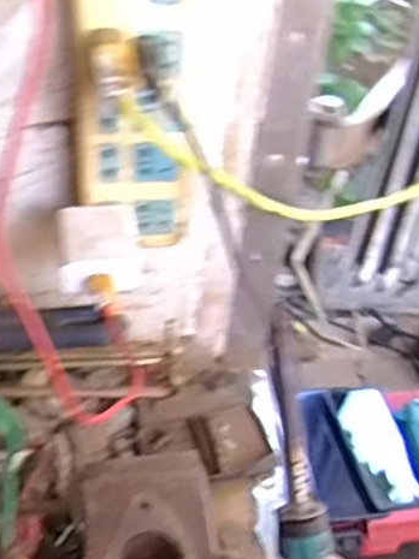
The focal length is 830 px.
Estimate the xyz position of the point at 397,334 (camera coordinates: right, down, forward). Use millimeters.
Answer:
(290, 85, 1270)

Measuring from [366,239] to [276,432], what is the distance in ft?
0.768

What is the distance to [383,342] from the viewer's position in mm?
1285

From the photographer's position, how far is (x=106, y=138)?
22.51 inches

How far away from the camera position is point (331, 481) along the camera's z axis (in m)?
0.872

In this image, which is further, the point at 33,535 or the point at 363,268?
the point at 363,268

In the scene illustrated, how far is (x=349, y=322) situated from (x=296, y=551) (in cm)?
89.1

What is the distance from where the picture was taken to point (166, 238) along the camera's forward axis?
2.100 feet

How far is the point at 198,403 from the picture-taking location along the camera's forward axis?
744 millimetres

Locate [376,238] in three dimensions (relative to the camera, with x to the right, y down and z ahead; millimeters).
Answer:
(169, -41, 842)

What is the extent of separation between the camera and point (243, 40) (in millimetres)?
578

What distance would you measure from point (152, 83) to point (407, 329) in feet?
2.821

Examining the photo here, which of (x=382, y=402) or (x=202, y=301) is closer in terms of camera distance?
(x=202, y=301)

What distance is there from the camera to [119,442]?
2.341ft

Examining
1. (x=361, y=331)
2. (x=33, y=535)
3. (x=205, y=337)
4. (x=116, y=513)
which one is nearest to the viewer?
(x=116, y=513)

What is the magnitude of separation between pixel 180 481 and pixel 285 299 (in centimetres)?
78.4

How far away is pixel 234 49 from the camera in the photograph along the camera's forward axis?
1.913 ft

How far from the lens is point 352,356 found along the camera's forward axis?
4.024 ft

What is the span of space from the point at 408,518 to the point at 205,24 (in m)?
0.545

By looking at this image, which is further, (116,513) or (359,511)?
(359,511)

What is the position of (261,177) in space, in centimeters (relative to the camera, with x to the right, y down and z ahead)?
(4.2, -8.1, 66.1)

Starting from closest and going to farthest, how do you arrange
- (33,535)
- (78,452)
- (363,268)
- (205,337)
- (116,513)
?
(116,513) < (33,535) < (78,452) < (205,337) < (363,268)

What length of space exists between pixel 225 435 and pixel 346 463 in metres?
0.207
